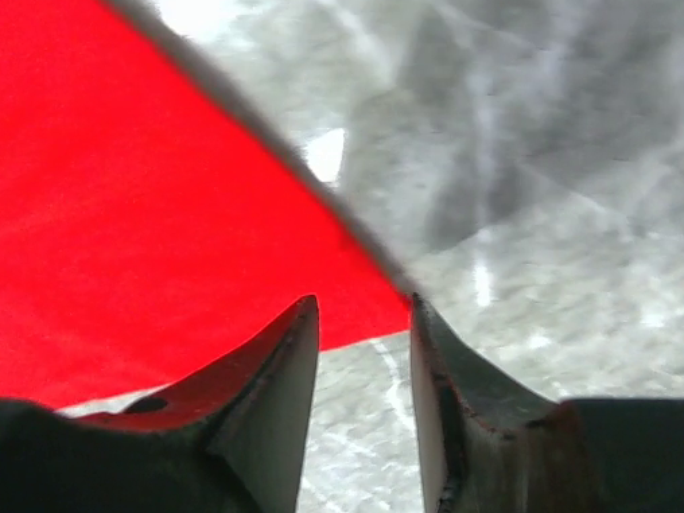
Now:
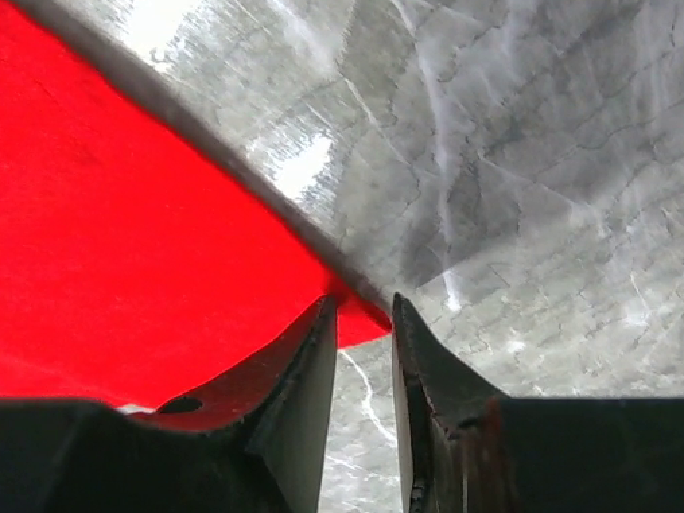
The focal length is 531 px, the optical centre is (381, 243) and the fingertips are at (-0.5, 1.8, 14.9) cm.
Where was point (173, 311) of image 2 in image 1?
[219, 296]
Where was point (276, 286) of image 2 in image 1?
[320, 276]
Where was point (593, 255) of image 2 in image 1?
[616, 257]
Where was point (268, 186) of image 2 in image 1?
[323, 184]
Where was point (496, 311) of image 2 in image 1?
[522, 308]
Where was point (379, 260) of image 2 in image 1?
[418, 255]
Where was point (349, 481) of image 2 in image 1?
[368, 469]
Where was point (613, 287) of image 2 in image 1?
[633, 289]
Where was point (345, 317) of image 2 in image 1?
[381, 308]
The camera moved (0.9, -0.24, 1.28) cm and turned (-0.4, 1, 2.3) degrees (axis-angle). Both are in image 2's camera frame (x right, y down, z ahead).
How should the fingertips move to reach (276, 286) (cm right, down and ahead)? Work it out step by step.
Match in image 1: (320, 276)
Lens distortion: small
With the camera's turn undone = (320, 276) rotated by (0.4, -1, -2.3) degrees = (312, 275)
Parallax in x = 312 - 276 = 36 px
Pixels from centre = 312 - 381 = -69 px
Depth = (focal length * move right - pixels from centre * move ahead) / parallax = (531 * 0.9 - (-69) * 1.28) / 36 = (477.9 - (-88.32)) / 36 = 566.22 / 36 = 15.7 cm
Right of the camera = (x - centre x) * depth / focal length = (276 - 381) * 15.7 / 531 = -3.1 cm
Down from the camera = (y - centre y) * depth / focal length = (286 - 243) * 15.7 / 531 = 1.3 cm
Offset = (right, down, depth) - fingertips = (-3.1, 1.3, 15.7) - (-0.5, 1.8, 14.9) = (-2.6, -0.5, 0.8) cm
Between the fingers? maybe
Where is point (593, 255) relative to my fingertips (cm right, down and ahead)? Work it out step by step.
Match in image 1: (616, 257)
Lens distortion: small, but there's too little parallax to triangulate reliably
Depth by eye ≈ 13.9 cm
Right of the camera = (x - centre x) * depth / focal length = (593 - 381) * 13.9 / 531 = 5.5 cm
Down from the camera = (y - centre y) * depth / focal length = (255 - 243) * 13.9 / 531 = 0.3 cm
Offset = (right, down, depth) - fingertips = (5.5, 0.3, 13.9) - (-0.5, 1.8, 14.9) = (6.0, -1.5, -1.0) cm
Between the fingers? no
